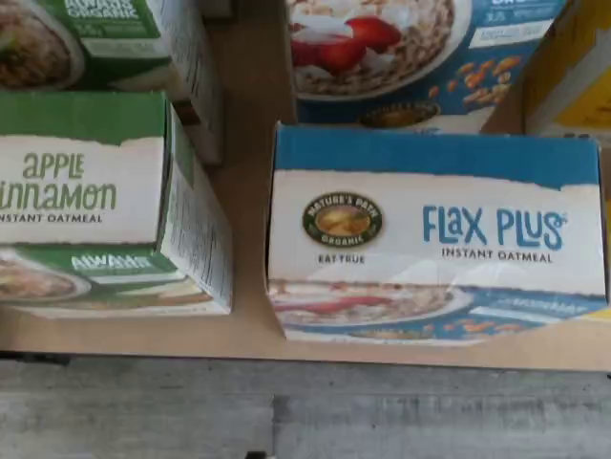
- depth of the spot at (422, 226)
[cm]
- ~20.8cm.
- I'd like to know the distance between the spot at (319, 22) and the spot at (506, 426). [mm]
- ~356mm.
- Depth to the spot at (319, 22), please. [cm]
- ~25.3cm.
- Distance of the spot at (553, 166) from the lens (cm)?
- ~21.6cm.
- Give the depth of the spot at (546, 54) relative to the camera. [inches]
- ~15.6in.
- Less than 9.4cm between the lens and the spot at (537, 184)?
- No.
